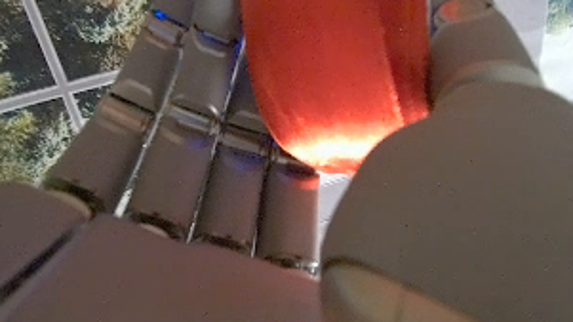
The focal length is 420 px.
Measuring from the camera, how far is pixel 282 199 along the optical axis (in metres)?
0.115

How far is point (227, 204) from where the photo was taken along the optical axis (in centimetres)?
10.8

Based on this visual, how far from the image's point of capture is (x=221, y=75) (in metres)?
0.111

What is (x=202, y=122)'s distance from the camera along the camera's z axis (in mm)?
109

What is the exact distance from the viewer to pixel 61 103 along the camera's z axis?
1.497 ft

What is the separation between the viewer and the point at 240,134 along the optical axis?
11.5cm

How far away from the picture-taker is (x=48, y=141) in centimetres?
46.9

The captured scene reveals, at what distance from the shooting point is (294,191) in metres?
0.117

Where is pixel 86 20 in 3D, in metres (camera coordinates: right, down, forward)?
(-0.205, -0.134, 0.429)

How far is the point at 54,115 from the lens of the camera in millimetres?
459
